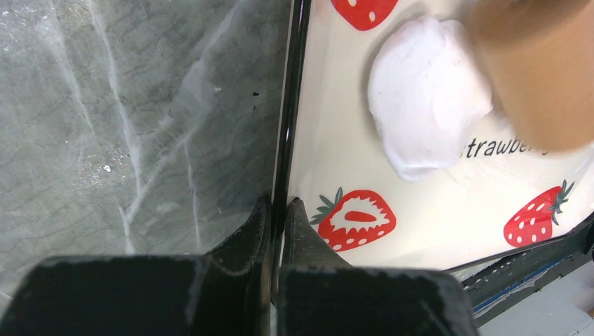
Query: Splitting the image down the middle and listing items per half, on which half's list, left or right, does the pale wooden roller not appear?
Result: left
Query: If a bug swapped left and right in a detector, which object would it wrongly call the left one, the pale wooden roller or the dough?
Result: the pale wooden roller
Query: In a NumPy image array indexed as img[row, col] with row 0 at the top, is the row index of the pale wooden roller larger than that of the dough?
Result: no
